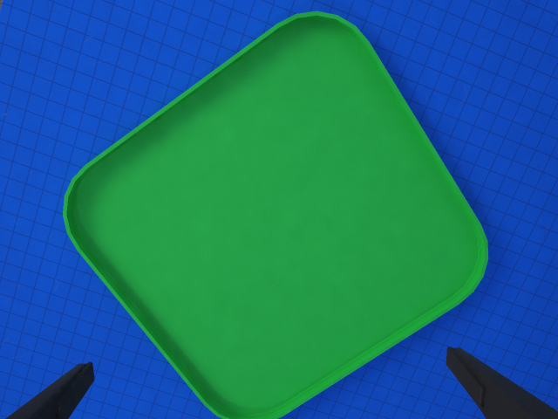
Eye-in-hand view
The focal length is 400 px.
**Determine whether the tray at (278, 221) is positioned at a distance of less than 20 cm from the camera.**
No.

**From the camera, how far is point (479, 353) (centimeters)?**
The camera is 29.9 cm from point (479, 353).

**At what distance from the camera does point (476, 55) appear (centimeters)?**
The depth is 26.1 cm.

